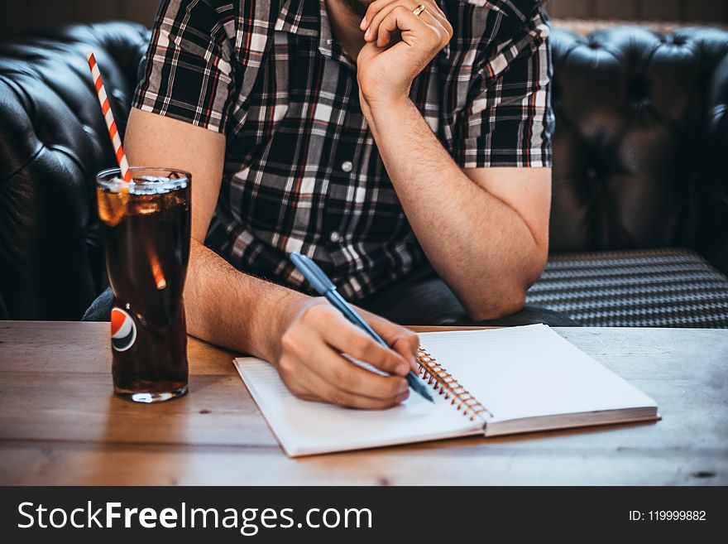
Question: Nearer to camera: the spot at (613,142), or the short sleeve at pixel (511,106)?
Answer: the short sleeve at pixel (511,106)

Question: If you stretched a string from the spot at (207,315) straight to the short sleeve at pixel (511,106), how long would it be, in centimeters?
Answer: 45.6 cm

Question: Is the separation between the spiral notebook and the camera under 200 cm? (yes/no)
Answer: yes

